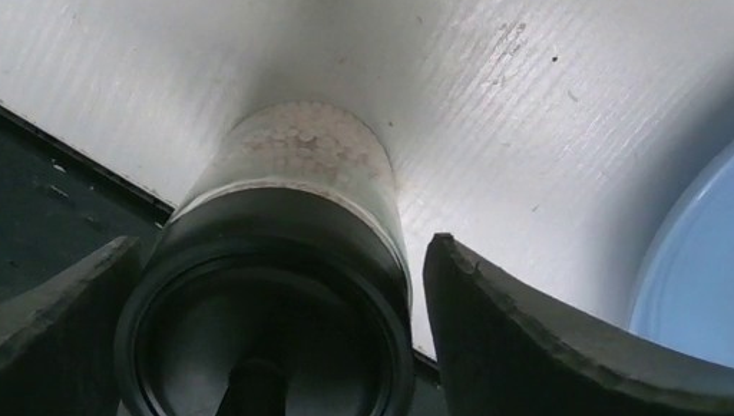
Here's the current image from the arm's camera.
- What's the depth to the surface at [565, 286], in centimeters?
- 24 centimeters
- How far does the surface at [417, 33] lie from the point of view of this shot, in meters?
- 0.20 meters
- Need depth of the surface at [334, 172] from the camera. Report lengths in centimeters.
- 15 centimeters
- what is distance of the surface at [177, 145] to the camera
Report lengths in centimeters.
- 22 centimeters
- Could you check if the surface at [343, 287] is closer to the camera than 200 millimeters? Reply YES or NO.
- YES
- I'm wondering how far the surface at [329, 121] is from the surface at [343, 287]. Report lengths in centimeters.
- 9 centimeters
